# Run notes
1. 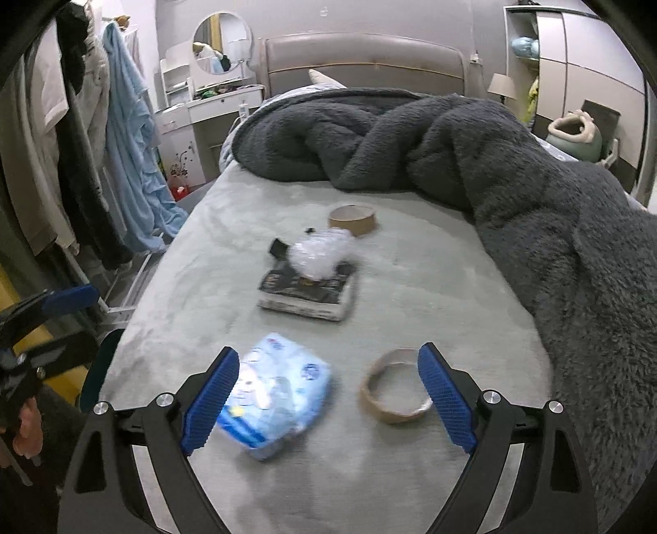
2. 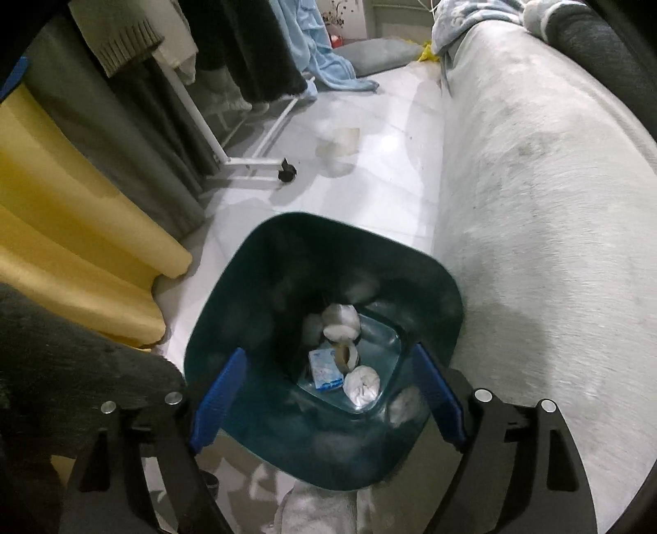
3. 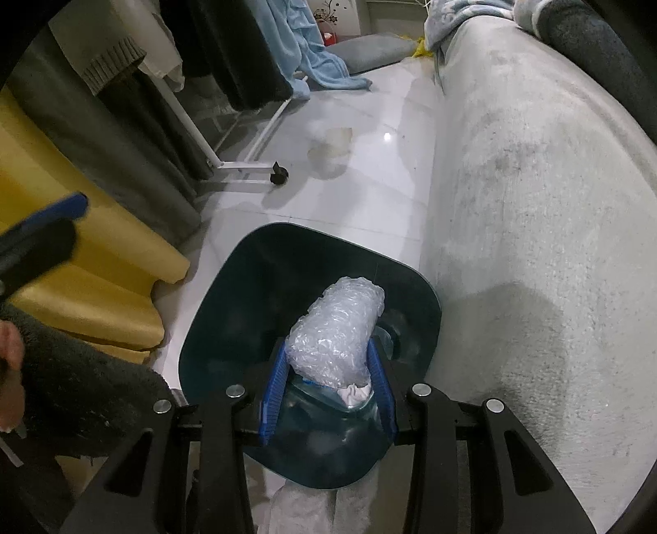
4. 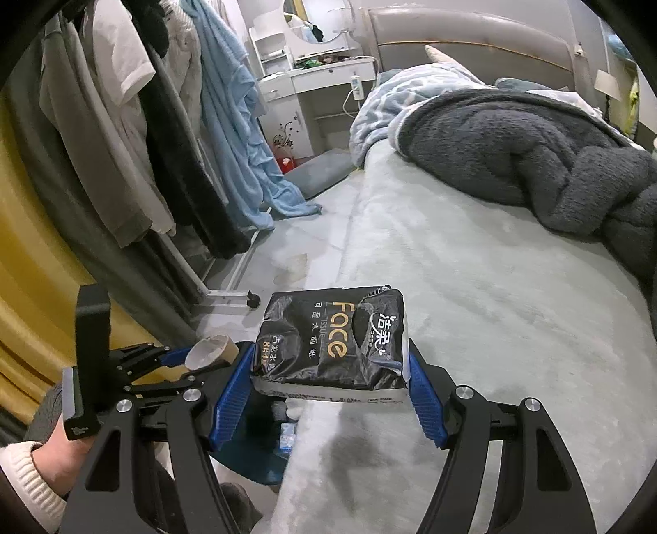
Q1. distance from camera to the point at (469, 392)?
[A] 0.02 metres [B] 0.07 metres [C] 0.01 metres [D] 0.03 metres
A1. [B]

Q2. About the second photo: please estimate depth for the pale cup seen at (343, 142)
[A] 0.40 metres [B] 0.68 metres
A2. [B]

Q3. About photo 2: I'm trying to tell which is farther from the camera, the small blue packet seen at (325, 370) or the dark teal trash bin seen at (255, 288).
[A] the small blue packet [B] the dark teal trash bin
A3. [A]

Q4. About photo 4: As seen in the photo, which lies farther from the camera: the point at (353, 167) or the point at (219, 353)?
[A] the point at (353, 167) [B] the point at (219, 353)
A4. [A]

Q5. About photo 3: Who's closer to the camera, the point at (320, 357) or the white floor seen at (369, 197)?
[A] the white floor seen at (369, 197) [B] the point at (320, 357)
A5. [B]

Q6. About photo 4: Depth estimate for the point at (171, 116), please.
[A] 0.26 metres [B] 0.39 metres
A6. [B]

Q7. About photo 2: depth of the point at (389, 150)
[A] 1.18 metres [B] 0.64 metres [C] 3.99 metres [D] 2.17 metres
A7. [B]

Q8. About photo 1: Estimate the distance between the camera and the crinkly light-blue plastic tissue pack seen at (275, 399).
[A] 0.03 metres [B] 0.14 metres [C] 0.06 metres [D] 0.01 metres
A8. [B]

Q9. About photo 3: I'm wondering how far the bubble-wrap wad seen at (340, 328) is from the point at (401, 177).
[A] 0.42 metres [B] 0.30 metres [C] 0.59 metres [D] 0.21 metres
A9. [C]

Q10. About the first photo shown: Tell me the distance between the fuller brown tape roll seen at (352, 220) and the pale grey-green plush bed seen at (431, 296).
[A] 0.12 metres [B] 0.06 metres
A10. [A]

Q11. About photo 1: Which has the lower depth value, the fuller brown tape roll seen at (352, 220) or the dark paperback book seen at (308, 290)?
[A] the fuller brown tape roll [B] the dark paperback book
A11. [B]

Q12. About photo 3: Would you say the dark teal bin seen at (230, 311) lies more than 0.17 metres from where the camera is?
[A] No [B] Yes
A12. [B]

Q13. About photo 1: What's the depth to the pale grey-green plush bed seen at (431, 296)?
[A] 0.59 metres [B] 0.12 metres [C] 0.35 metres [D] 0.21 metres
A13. [D]

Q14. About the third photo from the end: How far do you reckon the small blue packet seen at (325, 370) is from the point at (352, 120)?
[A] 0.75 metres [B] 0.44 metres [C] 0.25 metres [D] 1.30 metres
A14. [A]

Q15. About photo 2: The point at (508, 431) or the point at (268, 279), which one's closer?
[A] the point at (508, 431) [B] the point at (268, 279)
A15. [A]

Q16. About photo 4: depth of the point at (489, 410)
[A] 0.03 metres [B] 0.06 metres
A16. [B]

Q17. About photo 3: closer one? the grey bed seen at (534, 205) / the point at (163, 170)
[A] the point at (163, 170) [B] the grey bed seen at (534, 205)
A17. [B]

